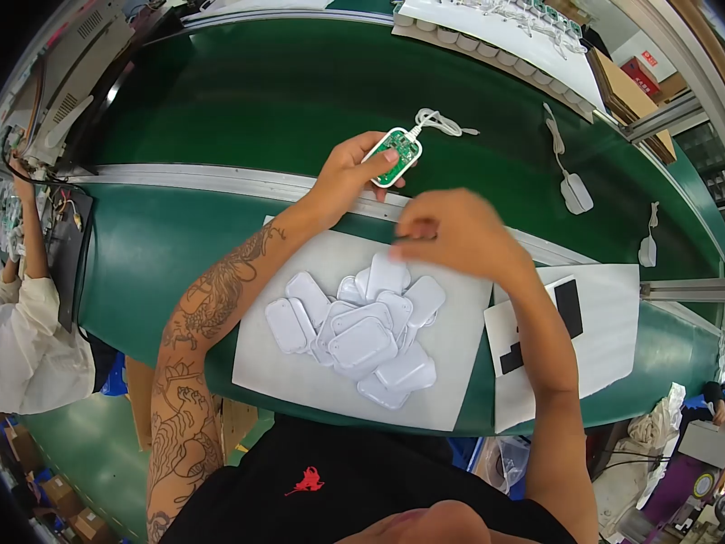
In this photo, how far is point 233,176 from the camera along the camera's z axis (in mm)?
374

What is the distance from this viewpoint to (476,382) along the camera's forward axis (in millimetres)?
365

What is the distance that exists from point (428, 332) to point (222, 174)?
386mm

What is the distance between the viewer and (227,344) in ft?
1.16

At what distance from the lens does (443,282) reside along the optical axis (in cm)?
36.7

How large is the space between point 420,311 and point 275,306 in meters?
0.19

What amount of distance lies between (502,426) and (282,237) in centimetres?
43.4

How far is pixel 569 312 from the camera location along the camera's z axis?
1.234ft

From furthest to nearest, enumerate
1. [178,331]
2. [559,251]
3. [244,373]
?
[559,251] > [244,373] > [178,331]

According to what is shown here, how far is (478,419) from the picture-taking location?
0.36 meters

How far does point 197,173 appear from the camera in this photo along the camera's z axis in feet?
1.23

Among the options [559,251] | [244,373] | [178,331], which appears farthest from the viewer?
[559,251]

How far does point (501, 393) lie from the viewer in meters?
0.37

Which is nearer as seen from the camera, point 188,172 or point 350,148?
point 350,148

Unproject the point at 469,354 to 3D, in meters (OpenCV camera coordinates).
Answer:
(0.153, 0.119, 0.367)

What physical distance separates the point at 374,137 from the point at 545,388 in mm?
401

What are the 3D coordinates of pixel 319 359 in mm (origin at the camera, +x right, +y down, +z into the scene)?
(-56, 112, 342)

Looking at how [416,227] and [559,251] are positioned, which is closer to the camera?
[416,227]

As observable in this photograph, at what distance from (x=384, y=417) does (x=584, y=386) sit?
396 millimetres

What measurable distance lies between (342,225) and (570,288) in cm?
39.2

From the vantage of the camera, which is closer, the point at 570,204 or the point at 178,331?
the point at 178,331

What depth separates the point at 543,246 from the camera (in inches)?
15.33

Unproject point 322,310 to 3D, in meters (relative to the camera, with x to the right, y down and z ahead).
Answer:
(-0.050, 0.048, 0.345)
